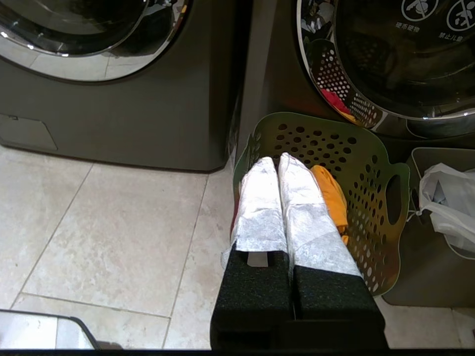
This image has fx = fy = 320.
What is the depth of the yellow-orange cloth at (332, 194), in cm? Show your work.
Actual size ≈ 15.9 cm
Endpoints: (320, 166), (346, 227)
Size in the image = √((346 - 320)² + (227 - 166)²) = 66 px
Depth = focal length × actual size / size in the image = 320 × 15.9 / 66 = 77.1 cm
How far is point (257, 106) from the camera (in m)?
0.706
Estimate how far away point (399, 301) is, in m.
0.774
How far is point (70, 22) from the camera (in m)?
0.611
